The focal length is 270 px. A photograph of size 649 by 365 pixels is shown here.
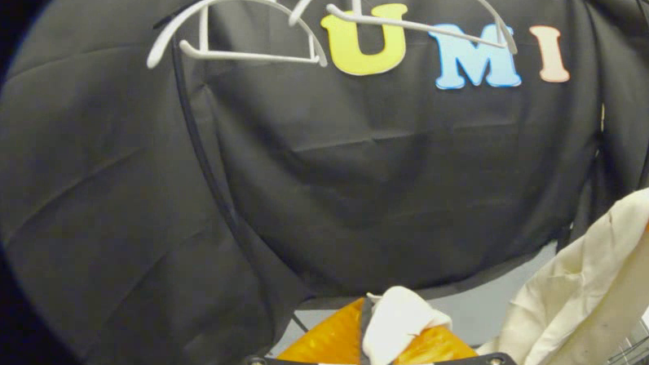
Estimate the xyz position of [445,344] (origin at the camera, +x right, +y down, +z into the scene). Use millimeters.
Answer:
(48, 82, 84)

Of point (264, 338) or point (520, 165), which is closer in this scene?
point (520, 165)

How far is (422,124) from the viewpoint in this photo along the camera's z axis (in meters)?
0.880

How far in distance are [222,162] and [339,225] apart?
59.3 centimetres

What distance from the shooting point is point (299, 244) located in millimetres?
1176

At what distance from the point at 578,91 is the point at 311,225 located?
1.393 meters

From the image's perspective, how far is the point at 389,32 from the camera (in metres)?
0.784

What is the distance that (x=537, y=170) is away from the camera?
0.871 m

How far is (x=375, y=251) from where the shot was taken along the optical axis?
1.140 meters

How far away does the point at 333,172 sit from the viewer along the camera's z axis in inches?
39.81

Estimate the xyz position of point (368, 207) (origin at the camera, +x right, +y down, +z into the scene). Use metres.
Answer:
(0.180, 0.119, 1.049)

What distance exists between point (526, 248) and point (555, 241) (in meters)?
0.283

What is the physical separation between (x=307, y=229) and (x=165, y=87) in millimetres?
883

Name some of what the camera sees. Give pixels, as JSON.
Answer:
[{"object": "cream garment", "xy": [587, 297]}]

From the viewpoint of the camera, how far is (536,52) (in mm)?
642

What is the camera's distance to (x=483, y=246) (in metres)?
1.060

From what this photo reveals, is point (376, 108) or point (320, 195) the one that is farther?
point (320, 195)

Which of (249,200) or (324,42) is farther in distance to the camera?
(249,200)
